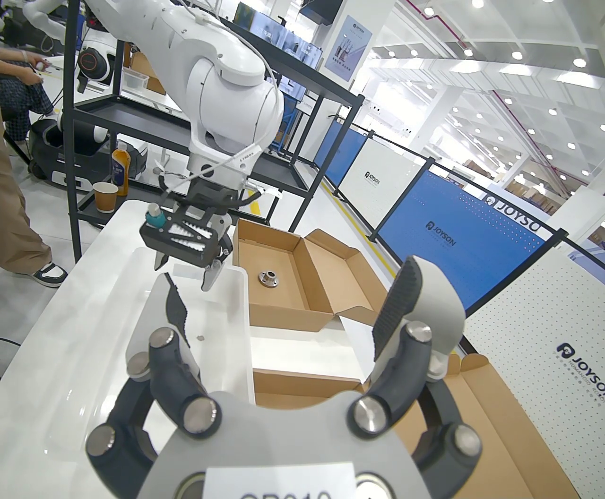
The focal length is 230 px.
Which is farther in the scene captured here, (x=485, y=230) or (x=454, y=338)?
(x=485, y=230)

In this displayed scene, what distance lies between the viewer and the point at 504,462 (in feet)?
0.95

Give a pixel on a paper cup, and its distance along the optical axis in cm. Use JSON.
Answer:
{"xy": [105, 197], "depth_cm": 69.7}

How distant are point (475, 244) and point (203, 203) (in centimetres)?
223.2

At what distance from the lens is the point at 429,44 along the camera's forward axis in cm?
366.4

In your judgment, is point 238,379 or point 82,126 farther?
point 82,126

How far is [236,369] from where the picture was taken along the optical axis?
32.0cm

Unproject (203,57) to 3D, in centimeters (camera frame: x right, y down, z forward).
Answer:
(-10.9, -20.9, 24.7)

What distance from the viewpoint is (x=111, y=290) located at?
0.35 m

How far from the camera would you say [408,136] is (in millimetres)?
4790

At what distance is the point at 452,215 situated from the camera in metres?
2.06

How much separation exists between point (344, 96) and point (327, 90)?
5.2 centimetres

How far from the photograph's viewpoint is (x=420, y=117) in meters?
4.84

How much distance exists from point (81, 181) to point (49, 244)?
35.7cm

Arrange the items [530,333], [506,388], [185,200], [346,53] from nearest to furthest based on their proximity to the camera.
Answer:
[185,200]
[506,388]
[530,333]
[346,53]

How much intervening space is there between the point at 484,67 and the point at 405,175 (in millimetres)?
3022

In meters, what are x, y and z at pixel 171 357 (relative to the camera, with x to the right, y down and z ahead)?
(-0.040, 0.036, 0.069)

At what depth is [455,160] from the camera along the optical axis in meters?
5.04
